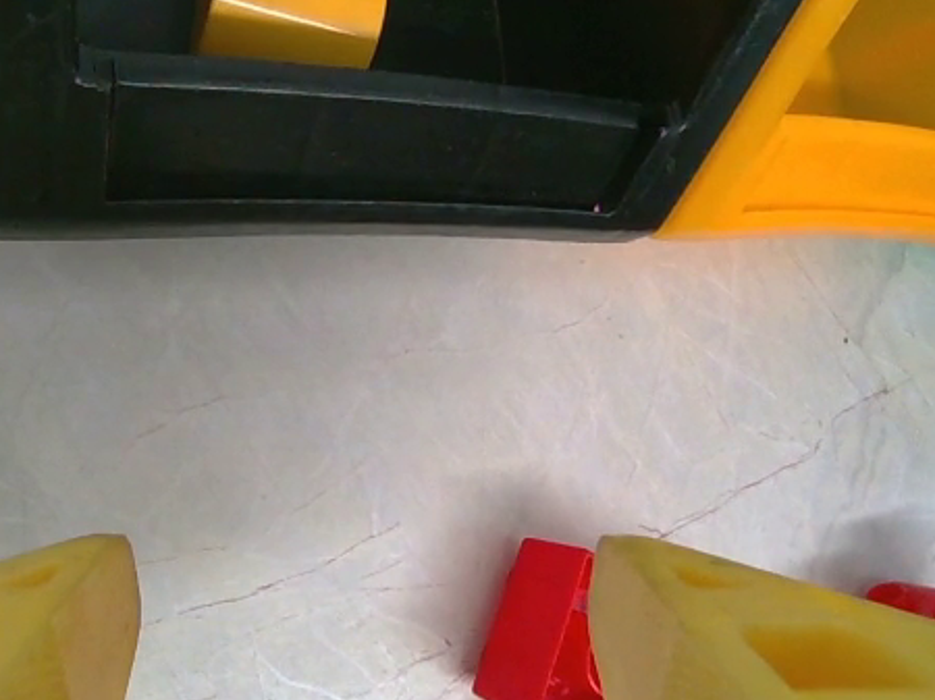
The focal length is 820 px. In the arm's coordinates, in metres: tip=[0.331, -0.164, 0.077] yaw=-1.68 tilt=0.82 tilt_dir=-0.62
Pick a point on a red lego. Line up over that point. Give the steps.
Red lego: at (543, 647)
Where the gripper would land: (211, 545)
Gap right in the picture ≈ 0.055 m
Gap up in the picture ≈ -0.019 m
Picture right, in the arm's axes = (cos(yaw), sin(yaw)) = (cos(-1.68), sin(-1.68)) = (-0.109, -0.994)
Picture up, in the arm's axes = (-sin(yaw), cos(yaw)) = (0.994, -0.109)
Move = gap right × picture right + gap up × picture up = 0.055 × (-0.109, -0.994) + (-0.019) × (0.994, -0.109) = (-0.025, -0.053) m
New position = tip + move = (0.331, -0.164) + (-0.025, -0.053) = (0.306, -0.217) m
Distance to move = √((-0.025)² + (-0.053)²) = 0.059 m
Lined up before moving (within 0.02 m)? 0.059 ≥ 0.02, so no
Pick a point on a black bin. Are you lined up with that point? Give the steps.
Black bin: at (370, 158)
Where the gripper would land: (211, 545)
Gap right in the picture ≈ 0.008 m
Gap up in the picture ≈ 0.057 m
Picture right, in the arm's axes = (cos(yaw), sin(yaw)) = (cos(-1.68), sin(-1.68)) = (-0.109, -0.994)
Picture up, in the arm's axes = (-sin(yaw), cos(yaw)) = (0.994, -0.109)
Move = gap right × picture right + gap up × picture up = 0.008 × (-0.109, -0.994) + 0.057 × (0.994, -0.109) = (0.056, -0.014) m
New position = tip + move = (0.331, -0.164) + (0.056, -0.014) = (0.387, -0.178) m
Distance to move = √(0.056² + (-0.014)²) = 0.058 m
Lined up (within 0.02 m)? 0.058 ≥ 0.02, so no
